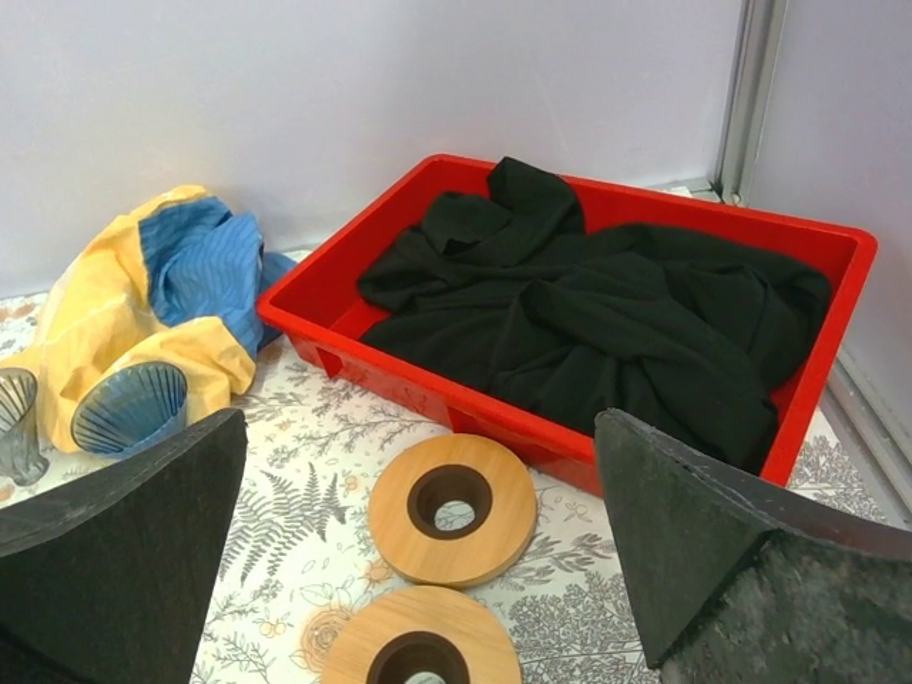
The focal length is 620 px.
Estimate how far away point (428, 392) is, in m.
0.453
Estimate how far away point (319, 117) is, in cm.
67.2
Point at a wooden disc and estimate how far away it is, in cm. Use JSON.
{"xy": [455, 469], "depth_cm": 45.6}
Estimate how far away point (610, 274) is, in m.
0.500
